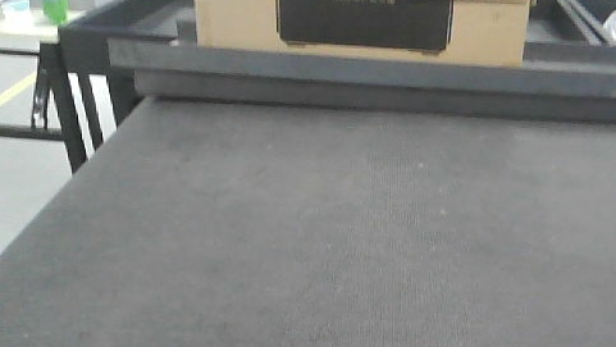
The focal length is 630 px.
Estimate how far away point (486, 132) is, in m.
0.898
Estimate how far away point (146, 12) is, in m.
1.576
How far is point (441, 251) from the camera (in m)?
0.639
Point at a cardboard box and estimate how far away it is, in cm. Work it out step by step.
Position in the image: (415, 13)
Edges: (196, 15), (526, 15)
Size in the image = 526 − 196 = 330 px
Physical size ≈ 46.1 cm
Distance from the camera = focal length × physical size ÷ size in the image = 630 × 46.1 ÷ 330 = 88.0 cm
